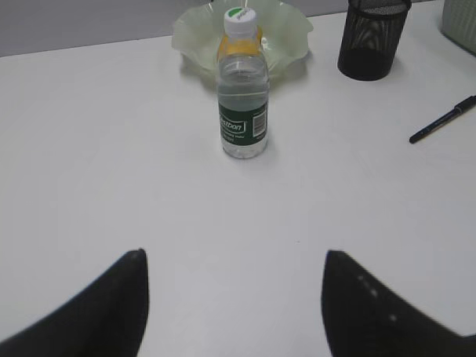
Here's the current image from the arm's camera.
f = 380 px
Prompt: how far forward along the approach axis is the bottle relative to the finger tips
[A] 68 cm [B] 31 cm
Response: [B] 31 cm

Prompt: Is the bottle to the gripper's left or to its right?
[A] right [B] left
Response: [A] right

